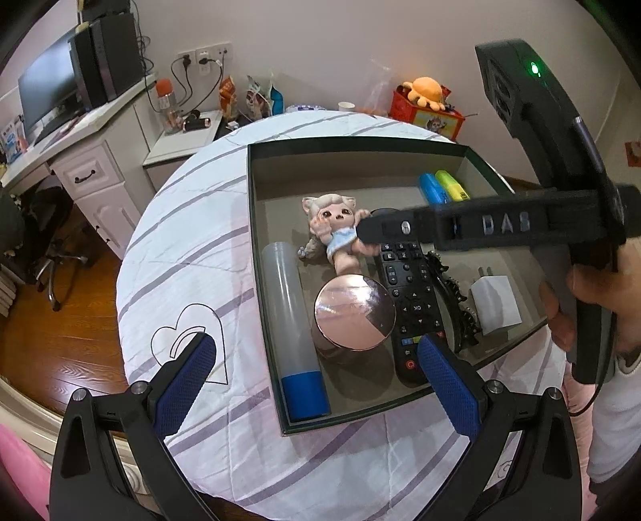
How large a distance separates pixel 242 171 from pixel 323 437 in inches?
10.96

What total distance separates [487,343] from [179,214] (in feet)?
1.067

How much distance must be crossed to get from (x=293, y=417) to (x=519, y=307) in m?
0.242

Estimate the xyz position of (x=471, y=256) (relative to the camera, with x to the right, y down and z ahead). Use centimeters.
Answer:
(16.4, -0.8, 22.2)

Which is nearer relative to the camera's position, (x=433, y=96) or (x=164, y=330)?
(x=164, y=330)

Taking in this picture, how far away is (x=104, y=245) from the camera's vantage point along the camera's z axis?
40.16 inches

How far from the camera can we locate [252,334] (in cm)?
17.2

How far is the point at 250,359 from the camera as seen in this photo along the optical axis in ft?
0.530

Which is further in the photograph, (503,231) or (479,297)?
(479,297)

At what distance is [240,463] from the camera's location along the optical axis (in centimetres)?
11.9

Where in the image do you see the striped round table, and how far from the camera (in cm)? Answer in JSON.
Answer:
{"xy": [188, 257], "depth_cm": 20.3}

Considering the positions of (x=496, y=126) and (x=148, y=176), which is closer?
(x=148, y=176)

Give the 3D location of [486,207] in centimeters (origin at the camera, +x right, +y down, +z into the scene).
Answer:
(6.3, -2.1, 7.3)

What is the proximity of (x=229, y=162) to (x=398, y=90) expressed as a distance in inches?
43.28

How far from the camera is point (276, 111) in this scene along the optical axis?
2.920 feet

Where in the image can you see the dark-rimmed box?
(257,249)

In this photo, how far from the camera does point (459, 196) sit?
0.250m

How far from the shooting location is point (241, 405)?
0.143 m

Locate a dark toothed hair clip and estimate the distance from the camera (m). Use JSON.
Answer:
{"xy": [455, 301], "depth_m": 0.180}

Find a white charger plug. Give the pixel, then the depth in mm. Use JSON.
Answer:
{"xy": [495, 307], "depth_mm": 165}

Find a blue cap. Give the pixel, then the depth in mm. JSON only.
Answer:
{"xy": [305, 396], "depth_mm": 130}

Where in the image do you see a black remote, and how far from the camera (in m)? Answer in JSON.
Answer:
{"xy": [409, 297], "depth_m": 0.175}

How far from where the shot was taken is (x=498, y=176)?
0.732 feet
